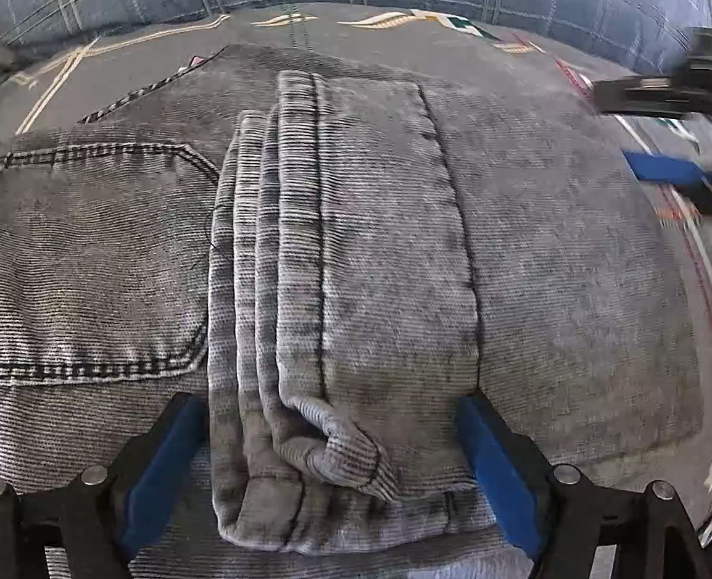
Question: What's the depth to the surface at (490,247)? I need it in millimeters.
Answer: about 140 mm

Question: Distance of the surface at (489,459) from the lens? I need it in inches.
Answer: about 3.5 in

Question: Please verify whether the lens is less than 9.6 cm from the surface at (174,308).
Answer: no

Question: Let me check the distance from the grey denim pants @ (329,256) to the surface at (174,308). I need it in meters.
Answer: about 0.062 m

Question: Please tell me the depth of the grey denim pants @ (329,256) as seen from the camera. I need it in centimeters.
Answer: about 11.8 cm

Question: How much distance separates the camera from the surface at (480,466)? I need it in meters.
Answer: about 0.094 m

